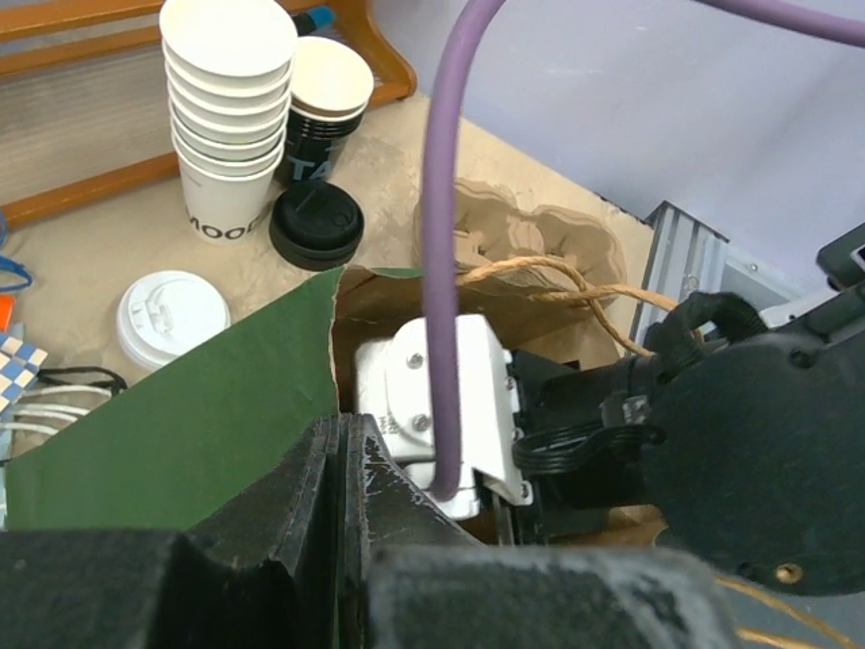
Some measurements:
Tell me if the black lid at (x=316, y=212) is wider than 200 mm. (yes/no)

No.

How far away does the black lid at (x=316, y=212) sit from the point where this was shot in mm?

About 545 mm.

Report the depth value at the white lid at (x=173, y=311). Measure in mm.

About 471 mm.

